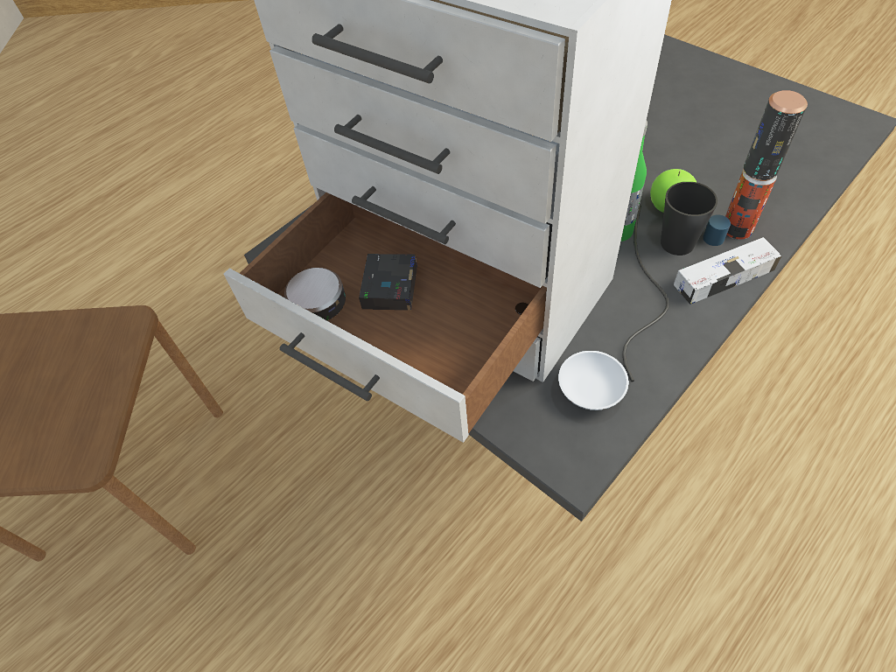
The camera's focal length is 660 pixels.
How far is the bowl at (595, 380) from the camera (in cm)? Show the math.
Actual size ≈ 10.2 cm
Edges: (559, 380), (627, 380)
Size in the image = 627 − 559 = 68 px
Distance from the camera = focal length × actual size ÷ size in the image = 660 × 10.2 ÷ 68 = 99.0 cm
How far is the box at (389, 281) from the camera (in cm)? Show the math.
Actual size ≈ 7.6 cm
Edges: (363, 281), (414, 282)
Size in the image = √((414 − 363)² + (282 − 281)²) = 51 px
Distance from the camera = focal length × actual size ÷ size in the image = 660 × 7.6 ÷ 51 = 98.4 cm
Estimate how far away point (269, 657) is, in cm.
146.3
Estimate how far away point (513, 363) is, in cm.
88.0
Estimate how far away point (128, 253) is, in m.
2.233
